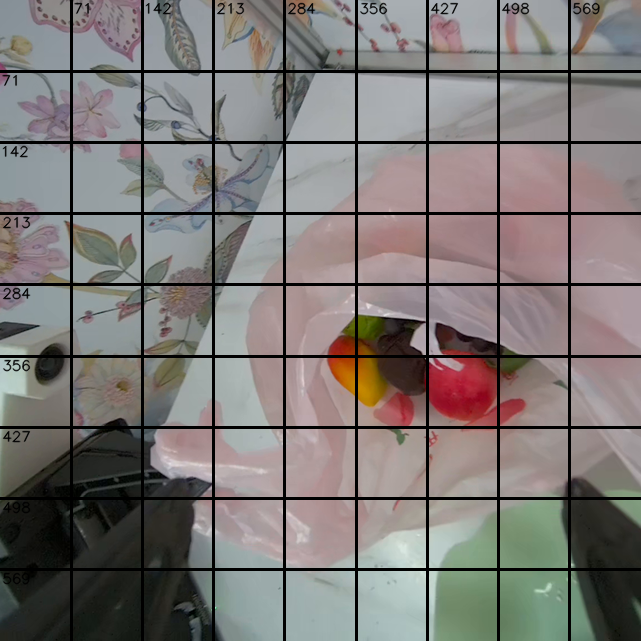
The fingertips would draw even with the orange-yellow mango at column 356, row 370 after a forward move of 0.256 meters.
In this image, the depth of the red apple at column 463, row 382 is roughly 0.311 meters.
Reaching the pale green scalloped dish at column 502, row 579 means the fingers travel 0.101 meters to the right, 0.230 meters down and 0.100 meters forward.
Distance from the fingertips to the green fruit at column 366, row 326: 0.312 meters.
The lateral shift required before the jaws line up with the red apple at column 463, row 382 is 0.076 meters to the right.
